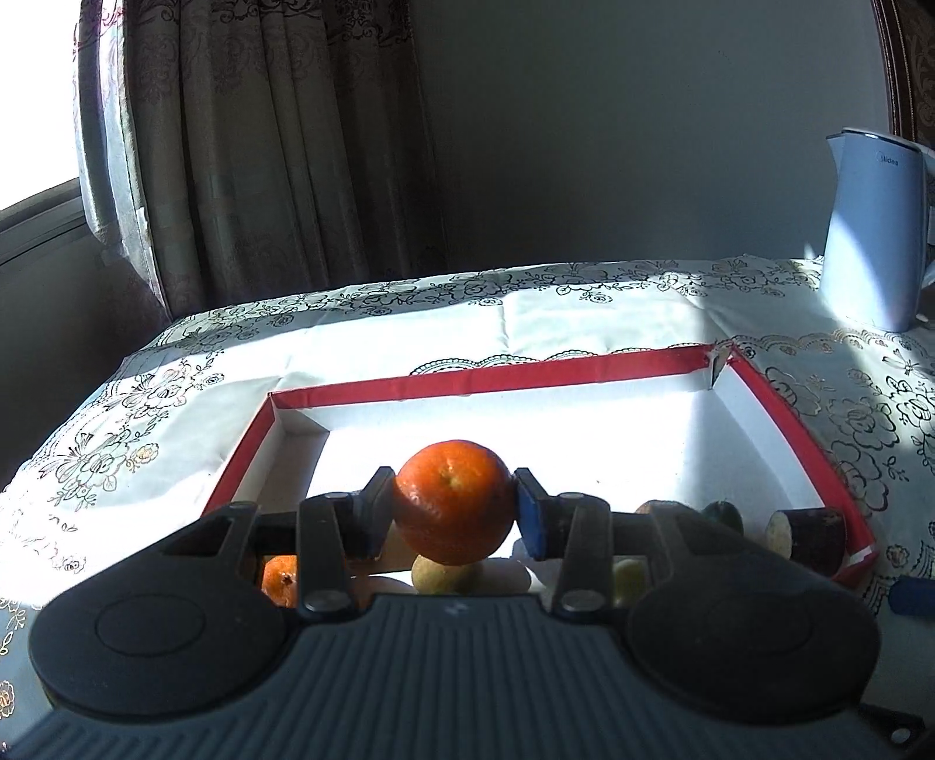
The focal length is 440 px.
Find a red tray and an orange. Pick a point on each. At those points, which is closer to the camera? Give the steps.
Red tray: at (478, 376), depth ~ 27.6 cm
Orange: at (454, 498), depth ~ 12.5 cm
Depths: 12.5 < 27.6
Closer: orange
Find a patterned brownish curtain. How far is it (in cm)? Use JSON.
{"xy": [245, 146], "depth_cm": 62.5}
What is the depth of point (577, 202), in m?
1.10
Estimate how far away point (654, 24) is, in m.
0.81
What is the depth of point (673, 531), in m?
0.08
